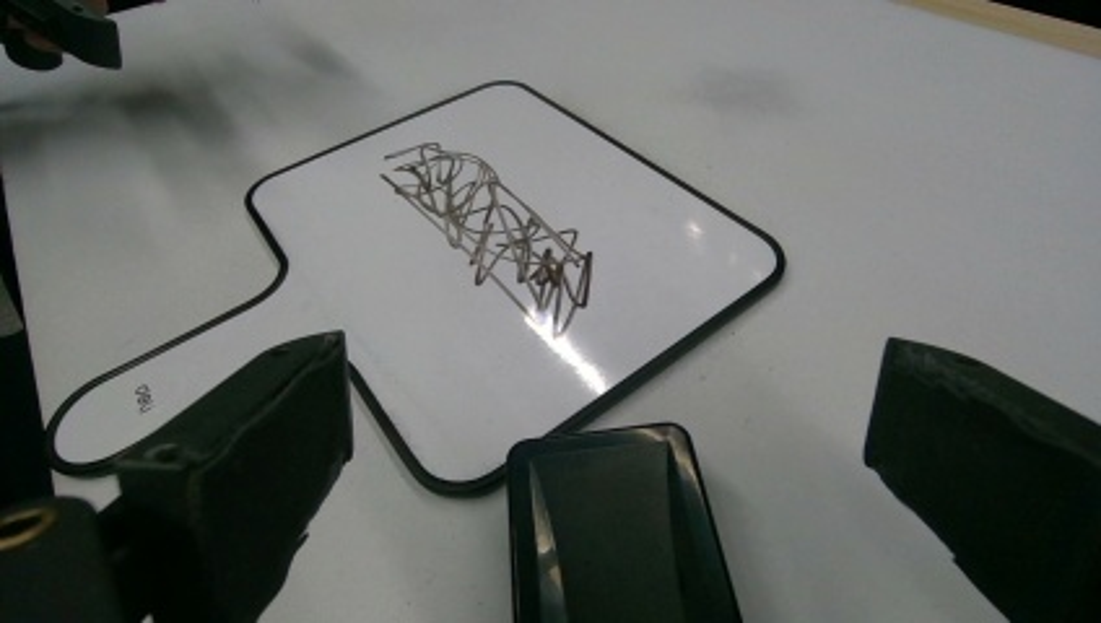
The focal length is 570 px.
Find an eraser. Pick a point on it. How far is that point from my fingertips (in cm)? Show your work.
Where the fingertips would meet: pixel (594, 344), depth ~ 11.2 cm
Eraser: pixel (611, 528), depth ~ 13.2 cm
Ahead = object depth - fingertip depth = 13.2 - 11.2 = 2.0 cm
Right of the fingertips ~ 0.6 cm
Down from the fingertips ~ 4.4 cm
Total distance = sqrt(ahead**2 + right**2 + down**2) = sqrt(2.0**2 + 0.6**2 + 4.4**2) = 4.9 cm
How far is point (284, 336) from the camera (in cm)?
21.1
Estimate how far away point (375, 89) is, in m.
0.337
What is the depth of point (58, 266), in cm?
25.3
